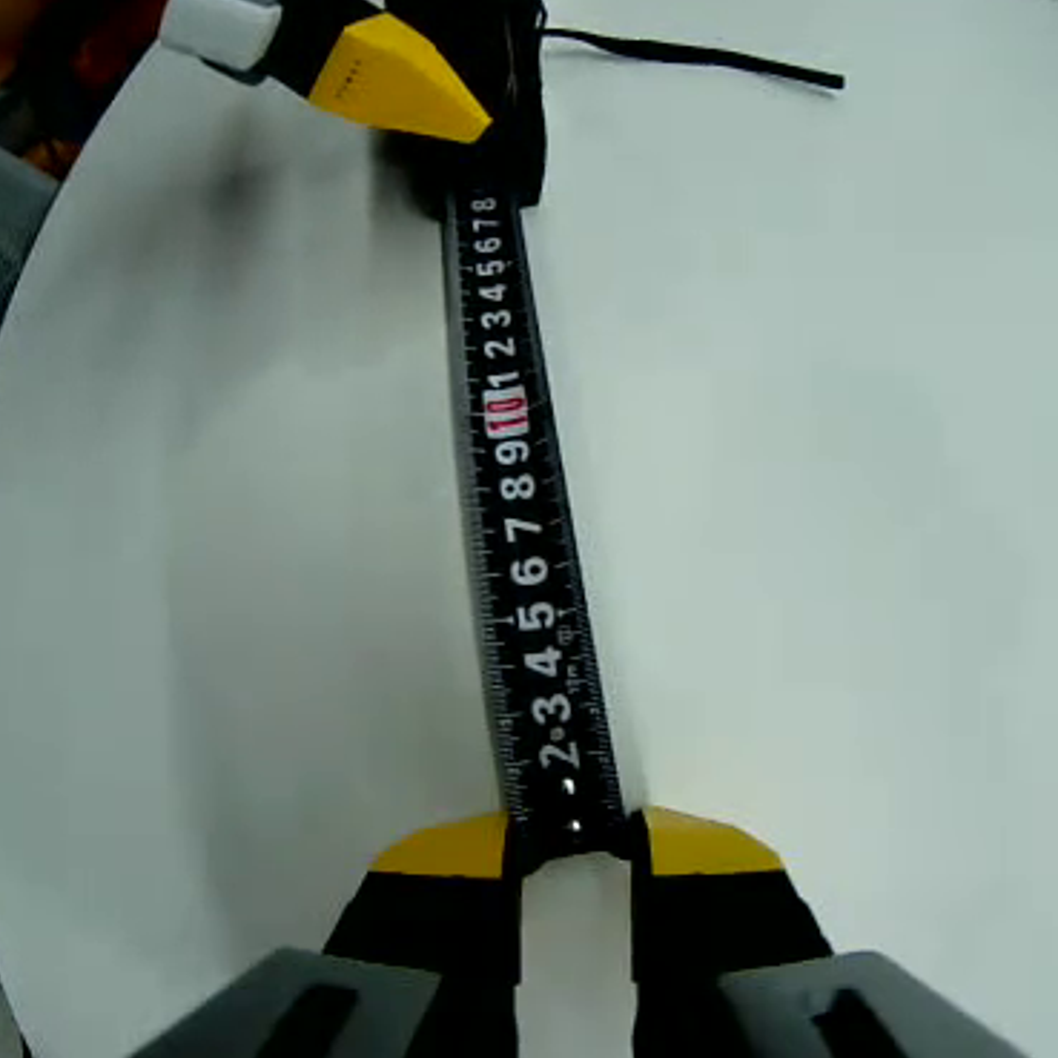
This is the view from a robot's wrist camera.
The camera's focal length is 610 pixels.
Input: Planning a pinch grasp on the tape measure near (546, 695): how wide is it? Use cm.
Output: Something like 2.2 centimeters.
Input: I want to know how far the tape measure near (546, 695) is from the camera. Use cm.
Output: Depth: 11.7 centimeters.
